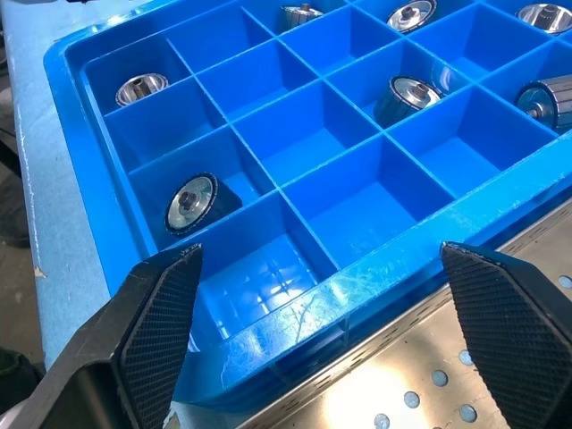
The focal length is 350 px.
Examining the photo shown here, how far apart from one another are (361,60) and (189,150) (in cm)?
10.8

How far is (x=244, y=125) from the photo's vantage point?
0.186m

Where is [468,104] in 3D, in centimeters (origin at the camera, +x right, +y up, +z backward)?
(10.0, 5.9, -18.3)

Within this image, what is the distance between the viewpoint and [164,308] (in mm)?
74

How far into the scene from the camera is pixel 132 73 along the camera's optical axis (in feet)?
0.773

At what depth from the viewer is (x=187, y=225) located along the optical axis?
0.537 feet

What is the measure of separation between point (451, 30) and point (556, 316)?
212mm

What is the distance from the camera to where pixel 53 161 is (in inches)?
9.88

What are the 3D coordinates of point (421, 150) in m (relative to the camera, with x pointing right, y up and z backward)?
(0.079, 0.036, -0.195)

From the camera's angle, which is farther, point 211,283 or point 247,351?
point 211,283

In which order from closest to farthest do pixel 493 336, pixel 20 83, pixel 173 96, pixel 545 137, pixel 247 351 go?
pixel 493 336 → pixel 247 351 → pixel 545 137 → pixel 173 96 → pixel 20 83

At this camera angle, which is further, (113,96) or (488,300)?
(113,96)

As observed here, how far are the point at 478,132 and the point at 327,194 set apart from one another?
3.56 inches

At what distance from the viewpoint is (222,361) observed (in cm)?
9.8

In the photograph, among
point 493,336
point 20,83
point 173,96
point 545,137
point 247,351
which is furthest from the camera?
point 20,83

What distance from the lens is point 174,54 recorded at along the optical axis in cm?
22.9

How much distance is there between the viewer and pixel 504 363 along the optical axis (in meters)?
0.073

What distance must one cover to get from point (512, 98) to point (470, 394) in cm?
16.1

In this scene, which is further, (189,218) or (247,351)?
(189,218)

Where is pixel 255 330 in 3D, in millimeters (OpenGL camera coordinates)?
(-7, -33, -101)

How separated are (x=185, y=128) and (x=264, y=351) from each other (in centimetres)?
17.0

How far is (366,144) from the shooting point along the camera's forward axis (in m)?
0.162

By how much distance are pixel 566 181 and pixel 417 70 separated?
0.108 m
